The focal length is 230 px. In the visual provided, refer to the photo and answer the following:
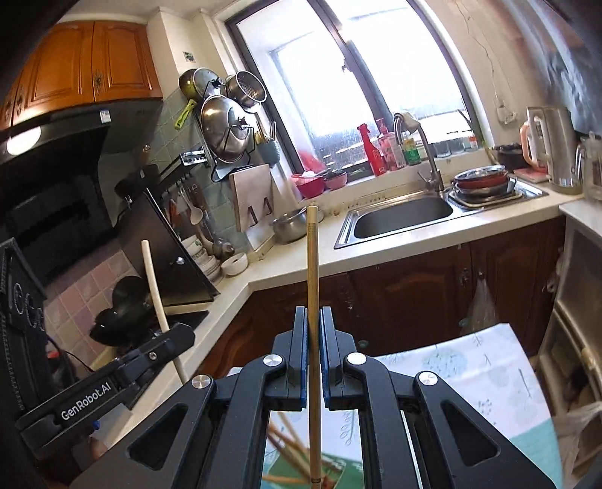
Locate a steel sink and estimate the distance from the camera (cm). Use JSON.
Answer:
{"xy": [403, 216], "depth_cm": 91.5}

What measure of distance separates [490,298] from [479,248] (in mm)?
172

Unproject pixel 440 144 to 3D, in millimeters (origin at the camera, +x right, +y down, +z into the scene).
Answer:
(631, -557, 899)

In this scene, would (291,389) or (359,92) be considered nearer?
(291,389)

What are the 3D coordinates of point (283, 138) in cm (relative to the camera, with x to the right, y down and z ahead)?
(-14.9, -65.7, 113.8)

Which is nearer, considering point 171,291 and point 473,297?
point 473,297

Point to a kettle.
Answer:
(557, 150)

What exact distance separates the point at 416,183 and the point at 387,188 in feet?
0.466

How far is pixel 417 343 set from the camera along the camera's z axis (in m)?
0.659

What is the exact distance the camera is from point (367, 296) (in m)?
0.639

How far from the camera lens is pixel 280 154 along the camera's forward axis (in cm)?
112.6

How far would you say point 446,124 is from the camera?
85.4 cm

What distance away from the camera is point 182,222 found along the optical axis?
2.946 ft

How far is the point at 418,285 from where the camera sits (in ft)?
1.898

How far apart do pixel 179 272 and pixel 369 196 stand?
2.913 ft

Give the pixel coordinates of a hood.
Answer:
(57, 157)

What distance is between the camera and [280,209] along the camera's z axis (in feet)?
3.604

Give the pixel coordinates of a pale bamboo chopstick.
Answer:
(312, 270)

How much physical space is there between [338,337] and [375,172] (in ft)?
3.462

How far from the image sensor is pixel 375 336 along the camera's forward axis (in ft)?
2.263

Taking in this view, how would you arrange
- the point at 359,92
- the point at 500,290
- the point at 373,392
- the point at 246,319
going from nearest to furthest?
the point at 373,392 < the point at 500,290 < the point at 246,319 < the point at 359,92
